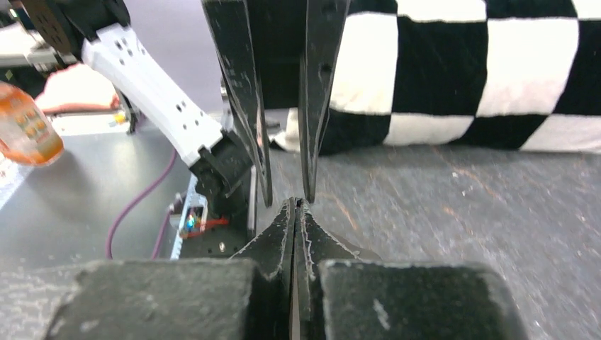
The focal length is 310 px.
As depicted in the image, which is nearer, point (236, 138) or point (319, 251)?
point (319, 251)

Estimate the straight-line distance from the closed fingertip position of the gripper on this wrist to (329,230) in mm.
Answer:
370

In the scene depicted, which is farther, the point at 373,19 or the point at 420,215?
the point at 420,215

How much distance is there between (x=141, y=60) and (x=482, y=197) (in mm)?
589

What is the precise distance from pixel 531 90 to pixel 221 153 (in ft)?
1.73

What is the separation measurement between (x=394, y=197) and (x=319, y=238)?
48.7 cm

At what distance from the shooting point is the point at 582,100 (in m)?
0.54

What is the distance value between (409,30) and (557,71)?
0.26 m

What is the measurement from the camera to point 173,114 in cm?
41.2

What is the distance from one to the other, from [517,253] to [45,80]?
1.35 m

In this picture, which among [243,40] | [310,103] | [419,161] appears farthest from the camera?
[419,161]

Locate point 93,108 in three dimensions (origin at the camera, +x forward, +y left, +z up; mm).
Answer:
(773, 522, 161)

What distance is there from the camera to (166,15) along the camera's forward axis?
60.1cm

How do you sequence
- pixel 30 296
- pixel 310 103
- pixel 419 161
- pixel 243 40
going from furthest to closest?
pixel 419 161 > pixel 30 296 > pixel 310 103 > pixel 243 40

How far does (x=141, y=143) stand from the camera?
0.68 metres

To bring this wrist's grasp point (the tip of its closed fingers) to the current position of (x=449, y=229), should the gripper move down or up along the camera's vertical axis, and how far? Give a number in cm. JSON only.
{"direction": "down", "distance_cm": 8.0}

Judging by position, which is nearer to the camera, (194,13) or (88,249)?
(88,249)

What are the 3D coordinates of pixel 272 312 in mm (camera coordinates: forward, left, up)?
(52, 5, -24)

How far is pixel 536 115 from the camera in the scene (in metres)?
0.55

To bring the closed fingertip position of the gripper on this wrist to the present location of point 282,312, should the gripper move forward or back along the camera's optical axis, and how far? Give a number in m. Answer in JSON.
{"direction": "back", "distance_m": 0.096}

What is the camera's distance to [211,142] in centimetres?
43.1

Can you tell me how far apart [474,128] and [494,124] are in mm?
36

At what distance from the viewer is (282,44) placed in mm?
180

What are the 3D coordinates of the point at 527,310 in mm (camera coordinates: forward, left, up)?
(407, -307, -187)

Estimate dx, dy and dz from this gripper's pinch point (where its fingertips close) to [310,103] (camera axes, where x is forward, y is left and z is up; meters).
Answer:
(0.028, -0.008, 0.056)

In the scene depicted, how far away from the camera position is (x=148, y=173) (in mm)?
610

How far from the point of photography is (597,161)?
60.3 centimetres
